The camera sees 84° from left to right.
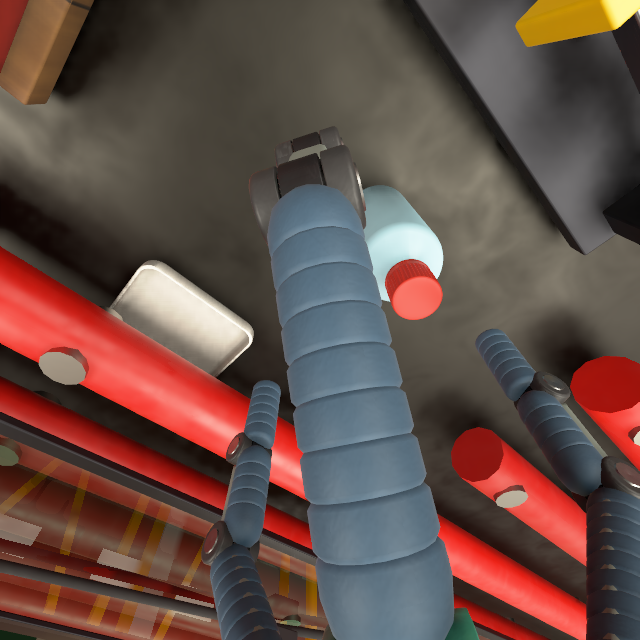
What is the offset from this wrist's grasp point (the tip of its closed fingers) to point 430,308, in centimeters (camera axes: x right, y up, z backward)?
(4.2, 0.3, -2.1)

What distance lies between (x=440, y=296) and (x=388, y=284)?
0.097 ft

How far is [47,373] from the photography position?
291mm

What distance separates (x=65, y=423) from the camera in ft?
1.238

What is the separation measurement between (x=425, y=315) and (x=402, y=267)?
1.18 inches

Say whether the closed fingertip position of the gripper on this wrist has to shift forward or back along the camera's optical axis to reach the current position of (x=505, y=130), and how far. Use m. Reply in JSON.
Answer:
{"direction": "forward", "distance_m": 0.076}

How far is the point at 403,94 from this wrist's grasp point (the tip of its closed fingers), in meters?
0.198

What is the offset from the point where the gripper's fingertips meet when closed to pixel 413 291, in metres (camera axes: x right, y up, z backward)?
(0.031, 0.012, -0.015)

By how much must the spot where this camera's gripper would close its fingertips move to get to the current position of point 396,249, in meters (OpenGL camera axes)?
(0.027, 0.038, -0.036)

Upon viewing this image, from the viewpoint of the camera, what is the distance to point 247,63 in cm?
25.7

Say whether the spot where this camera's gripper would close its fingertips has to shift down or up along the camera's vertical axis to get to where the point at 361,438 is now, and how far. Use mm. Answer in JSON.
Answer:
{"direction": "down", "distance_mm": 18}

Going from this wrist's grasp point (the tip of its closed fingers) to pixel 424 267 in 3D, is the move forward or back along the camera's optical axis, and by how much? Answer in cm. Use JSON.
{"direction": "forward", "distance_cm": 2.2}

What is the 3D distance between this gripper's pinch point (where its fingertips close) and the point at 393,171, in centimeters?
17.9

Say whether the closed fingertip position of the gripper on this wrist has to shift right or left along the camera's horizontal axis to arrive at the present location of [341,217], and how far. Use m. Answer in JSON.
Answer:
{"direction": "left", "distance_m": 0.016}

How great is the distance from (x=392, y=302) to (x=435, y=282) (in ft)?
0.081

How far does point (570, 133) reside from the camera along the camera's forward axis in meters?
0.253

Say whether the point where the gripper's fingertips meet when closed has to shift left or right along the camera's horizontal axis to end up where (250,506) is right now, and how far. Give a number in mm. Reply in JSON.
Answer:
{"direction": "left", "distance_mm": 47}

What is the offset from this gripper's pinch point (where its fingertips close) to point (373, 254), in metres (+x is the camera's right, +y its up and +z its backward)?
(0.014, 0.037, -0.043)

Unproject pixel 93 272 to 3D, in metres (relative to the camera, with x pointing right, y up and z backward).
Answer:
(-0.223, 0.047, -0.346)

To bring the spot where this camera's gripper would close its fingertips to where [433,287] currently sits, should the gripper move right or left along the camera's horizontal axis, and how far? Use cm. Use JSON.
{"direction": "right", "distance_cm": 4.2}
